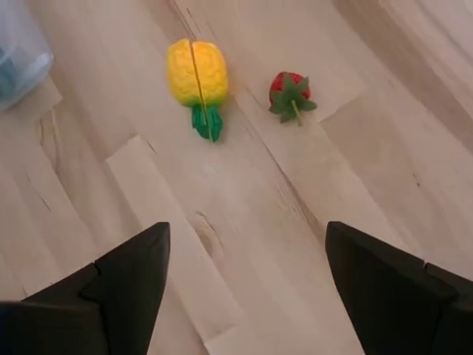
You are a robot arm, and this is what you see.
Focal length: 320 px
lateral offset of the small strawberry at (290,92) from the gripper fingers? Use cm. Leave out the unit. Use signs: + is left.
-4
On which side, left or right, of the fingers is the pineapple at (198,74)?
left
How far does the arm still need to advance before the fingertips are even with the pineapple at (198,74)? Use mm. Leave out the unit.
161
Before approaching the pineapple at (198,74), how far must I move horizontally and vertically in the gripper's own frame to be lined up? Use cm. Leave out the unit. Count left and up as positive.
3, 5
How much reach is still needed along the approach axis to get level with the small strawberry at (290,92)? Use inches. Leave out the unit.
6
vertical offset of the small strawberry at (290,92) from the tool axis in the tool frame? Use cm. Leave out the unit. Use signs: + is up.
3
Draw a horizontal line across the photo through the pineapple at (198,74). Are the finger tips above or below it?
below
